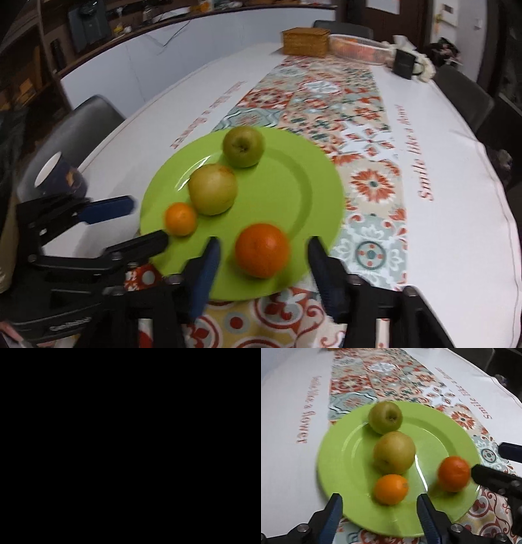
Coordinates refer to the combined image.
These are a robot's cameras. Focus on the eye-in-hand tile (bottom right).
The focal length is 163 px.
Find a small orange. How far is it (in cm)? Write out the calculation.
Location: (390, 489)
Endpoints: (373, 489), (408, 490)
Span in the image = sqrt((408 - 373)^2 + (490 - 489)^2) = 35 px
True span: about 3.6 cm
Distance = focal length * true span / span in the image = 163 * 3.6 / 35 = 16.8 cm
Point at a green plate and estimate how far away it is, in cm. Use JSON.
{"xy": [339, 461], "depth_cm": 20.1}
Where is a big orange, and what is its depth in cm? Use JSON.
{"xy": [453, 473], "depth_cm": 15.7}
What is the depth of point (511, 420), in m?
0.299
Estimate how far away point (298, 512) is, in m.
0.171
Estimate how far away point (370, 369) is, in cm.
42.8
